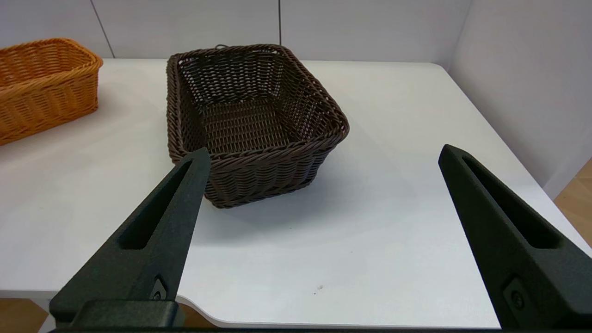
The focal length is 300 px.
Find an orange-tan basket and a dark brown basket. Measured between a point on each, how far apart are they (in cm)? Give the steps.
Orange-tan basket: at (41, 83), depth ≈ 44.4 cm
Dark brown basket: at (249, 115), depth ≈ 51.6 cm
Offset in the image plane ≈ 30.3 cm
Depth offset = 51.6 - 44.4 = 7.2 cm
Total distance = √(offset in the image plane² + depth offset²) = √(30.3² + 7.2²) = 31.1 cm
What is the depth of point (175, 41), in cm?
70.2
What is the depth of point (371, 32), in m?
0.676
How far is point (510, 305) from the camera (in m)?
0.078
